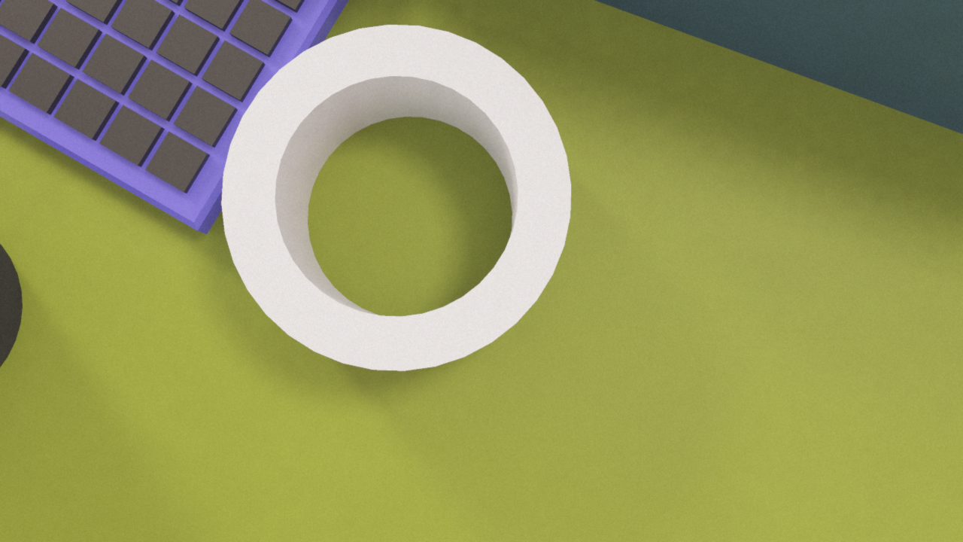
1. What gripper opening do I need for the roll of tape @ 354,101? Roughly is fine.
11 centimeters
